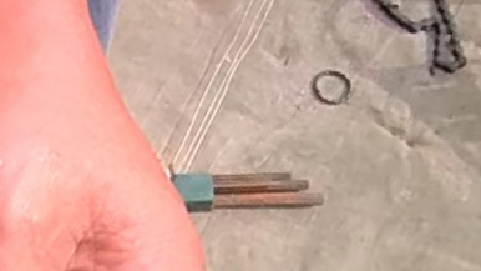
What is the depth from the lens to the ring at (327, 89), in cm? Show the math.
Edge pixels: (309, 87), (352, 87)
Real span parallel to the image plane ≈ 4.1 cm
Apparent span = 352 - 309 = 43 px
Focal length ≈ 780 px
Distance from the camera = focal length * real span / apparent span = 780 * 4.1 / 43 = 74.4 cm
